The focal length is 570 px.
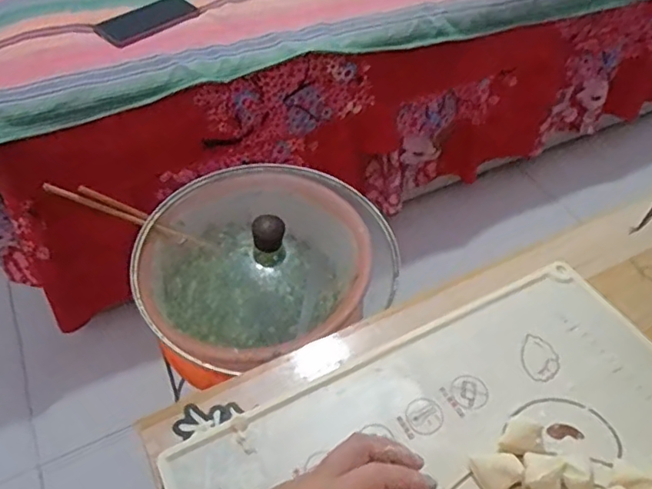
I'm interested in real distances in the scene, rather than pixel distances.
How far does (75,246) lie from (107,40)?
363 millimetres

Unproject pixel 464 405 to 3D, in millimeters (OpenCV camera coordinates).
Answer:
(110, 127, 457)

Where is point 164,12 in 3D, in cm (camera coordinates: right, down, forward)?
(-26.9, -38.8, 93.9)

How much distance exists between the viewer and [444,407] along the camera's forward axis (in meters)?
0.456

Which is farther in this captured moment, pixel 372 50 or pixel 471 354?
pixel 372 50

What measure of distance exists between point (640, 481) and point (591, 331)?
13.7 cm

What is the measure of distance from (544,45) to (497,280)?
0.814 metres

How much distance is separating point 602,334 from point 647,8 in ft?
3.416

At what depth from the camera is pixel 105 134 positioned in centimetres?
86.7

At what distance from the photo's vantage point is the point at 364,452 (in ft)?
1.220

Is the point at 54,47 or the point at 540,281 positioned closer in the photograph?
the point at 540,281

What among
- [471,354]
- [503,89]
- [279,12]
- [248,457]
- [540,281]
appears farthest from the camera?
[503,89]

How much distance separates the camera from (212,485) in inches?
16.44

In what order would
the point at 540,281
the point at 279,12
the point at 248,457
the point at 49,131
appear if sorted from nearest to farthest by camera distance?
the point at 248,457 < the point at 540,281 < the point at 49,131 < the point at 279,12

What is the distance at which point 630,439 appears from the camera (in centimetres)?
43.6

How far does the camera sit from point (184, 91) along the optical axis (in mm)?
873

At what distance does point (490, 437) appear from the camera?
43.9cm

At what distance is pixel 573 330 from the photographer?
500mm

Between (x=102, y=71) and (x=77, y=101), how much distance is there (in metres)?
0.063

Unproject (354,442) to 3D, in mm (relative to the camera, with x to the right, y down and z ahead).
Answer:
(19, 129, 378)

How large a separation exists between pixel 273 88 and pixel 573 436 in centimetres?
70.7

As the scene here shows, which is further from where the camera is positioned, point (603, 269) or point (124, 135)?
point (124, 135)

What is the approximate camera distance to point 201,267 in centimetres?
76.9
